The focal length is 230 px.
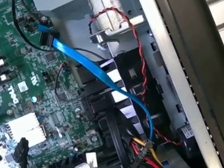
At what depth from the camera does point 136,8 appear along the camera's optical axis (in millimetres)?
237

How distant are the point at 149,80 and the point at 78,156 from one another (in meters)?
0.158

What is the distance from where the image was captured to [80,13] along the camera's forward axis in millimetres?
278

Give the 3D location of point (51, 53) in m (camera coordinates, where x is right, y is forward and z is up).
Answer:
(-0.085, 0.326, 0.041)

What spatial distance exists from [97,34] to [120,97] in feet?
0.267

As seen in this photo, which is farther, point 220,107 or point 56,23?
point 56,23

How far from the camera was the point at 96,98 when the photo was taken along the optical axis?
0.804 ft

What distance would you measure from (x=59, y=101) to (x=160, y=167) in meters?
0.209

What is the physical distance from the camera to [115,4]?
9.42 inches

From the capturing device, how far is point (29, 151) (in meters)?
0.326

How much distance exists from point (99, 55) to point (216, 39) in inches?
7.37

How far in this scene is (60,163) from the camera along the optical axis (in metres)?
0.313

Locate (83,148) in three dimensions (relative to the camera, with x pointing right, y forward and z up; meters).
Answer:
(-0.041, 0.320, -0.094)

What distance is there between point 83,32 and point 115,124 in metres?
0.195

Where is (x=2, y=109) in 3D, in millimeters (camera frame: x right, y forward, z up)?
(-159, 331, -37)

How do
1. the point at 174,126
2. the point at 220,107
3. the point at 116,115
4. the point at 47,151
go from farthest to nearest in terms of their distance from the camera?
the point at 47,151 > the point at 174,126 > the point at 116,115 > the point at 220,107

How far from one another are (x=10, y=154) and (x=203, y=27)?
1.003ft

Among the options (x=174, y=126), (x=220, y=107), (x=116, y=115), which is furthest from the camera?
(x=174, y=126)

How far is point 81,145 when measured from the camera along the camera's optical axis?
32.0cm

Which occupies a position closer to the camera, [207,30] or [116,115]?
[207,30]

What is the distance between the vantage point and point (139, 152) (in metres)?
0.149

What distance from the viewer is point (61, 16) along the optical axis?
27.0 centimetres

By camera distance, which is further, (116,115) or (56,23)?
(56,23)
